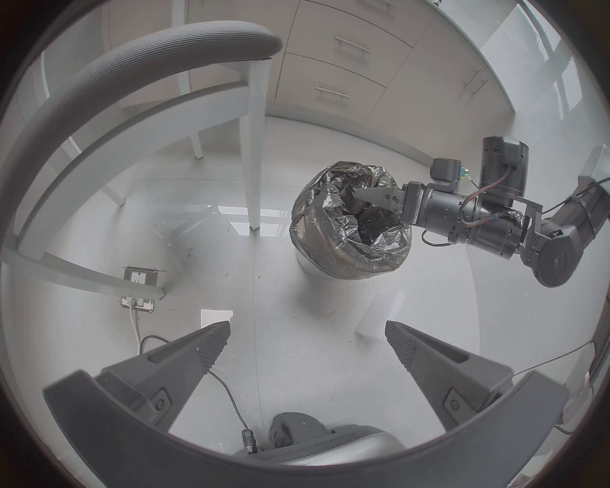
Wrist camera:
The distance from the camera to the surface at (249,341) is 37 cm.
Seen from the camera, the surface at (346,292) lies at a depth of 49 cm.
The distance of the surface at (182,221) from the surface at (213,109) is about 42 cm.
